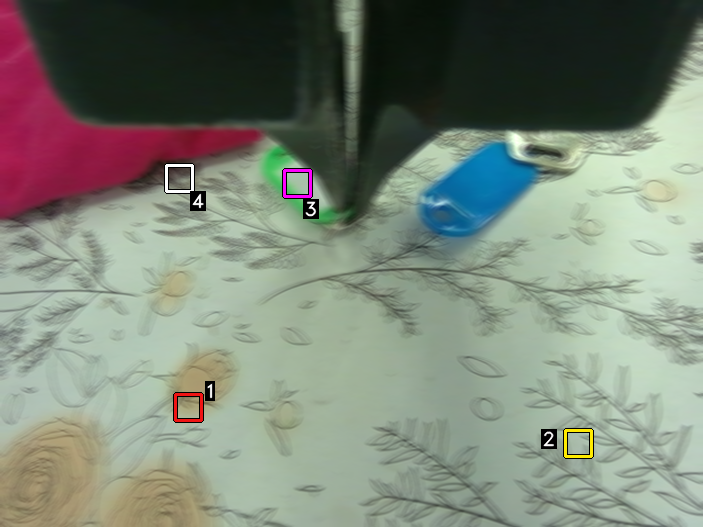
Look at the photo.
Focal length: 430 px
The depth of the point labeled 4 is 18 centimetres.
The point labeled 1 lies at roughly 13 centimetres from the camera.
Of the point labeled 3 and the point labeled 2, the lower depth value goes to the point labeled 2.
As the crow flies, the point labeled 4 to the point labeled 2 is 17 centimetres.
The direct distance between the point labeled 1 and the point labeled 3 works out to 9 centimetres.
